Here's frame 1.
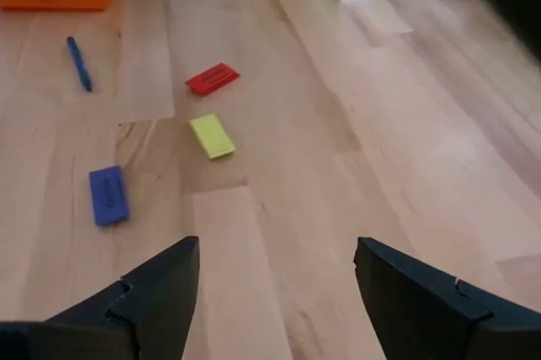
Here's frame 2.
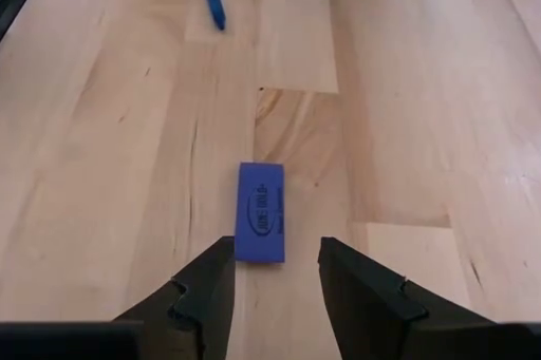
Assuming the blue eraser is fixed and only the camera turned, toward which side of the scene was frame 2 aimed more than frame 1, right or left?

left

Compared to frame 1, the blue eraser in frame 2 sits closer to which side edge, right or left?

right

